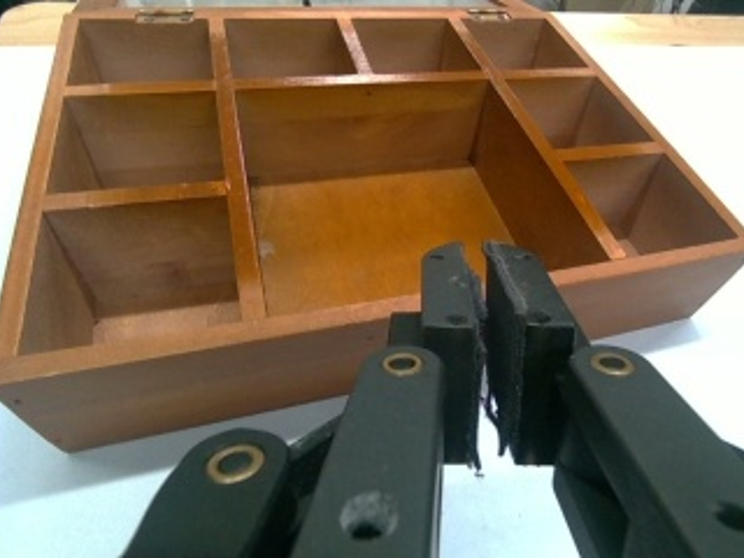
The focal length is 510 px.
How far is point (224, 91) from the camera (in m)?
0.210
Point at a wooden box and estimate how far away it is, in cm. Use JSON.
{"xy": [277, 145], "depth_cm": 24.0}
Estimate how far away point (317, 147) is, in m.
0.248
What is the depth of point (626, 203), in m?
0.251
